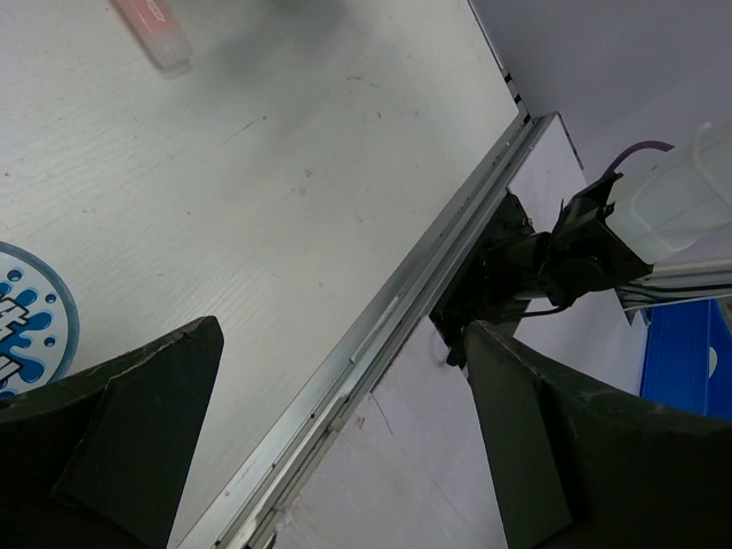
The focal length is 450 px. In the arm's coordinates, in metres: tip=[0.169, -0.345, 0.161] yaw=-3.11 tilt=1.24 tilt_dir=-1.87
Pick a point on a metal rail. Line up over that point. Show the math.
Metal rail: pixel (400, 309)
Spot straight below the gripper: (179, 349)
Gap right in the picture ≈ 0.181 m
Gap up in the picture ≈ 0.041 m
Picture right, in the arm's axes = (cos(yaw), sin(yaw)) = (cos(-3.11), sin(-3.11)) = (-1.000, -0.032)
Picture up, in the arm's axes = (-sin(yaw), cos(yaw)) = (0.032, -1.000)
Move = gap right × picture right + gap up × picture up = 0.181 × (-1.000, -0.032) + 0.041 × (0.032, -1.000) = (-0.180, -0.047) m
Target = tip + move = (0.169, -0.345) + (-0.180, -0.047) = (-0.011, -0.392) m
Length of the move = √((-0.180)² + (-0.047)²) = 0.186 m
Lined up to begin with (within 0.02 m)? 0.186 ≥ 0.02, so no
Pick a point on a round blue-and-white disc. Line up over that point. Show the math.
Round blue-and-white disc: pixel (23, 315)
Spot straight below the gripper: (179, 349)
Gap right in the picture ≈ -0.080 m
Gap up in the picture ≈ 0.005 m
Picture right, in the arm's axes = (cos(yaw), sin(yaw)) = (cos(-3.11), sin(-3.11)) = (-1.000, -0.032)
Picture up, in the arm's axes = (-sin(yaw), cos(yaw)) = (0.032, -1.000)
Move = gap right × picture right + gap up × picture up = -0.080 × (-1.000, -0.032) + 0.005 × (0.032, -1.000) = (0.080, -0.002) m
Target = tip + move = (0.169, -0.345) + (0.080, -0.002) = (0.249, -0.347) m
Length of the move = √(0.080² + (-0.002)²) = 0.080 m
Lined up to begin with (within 0.02 m)? 0.080 ≥ 0.02, so no
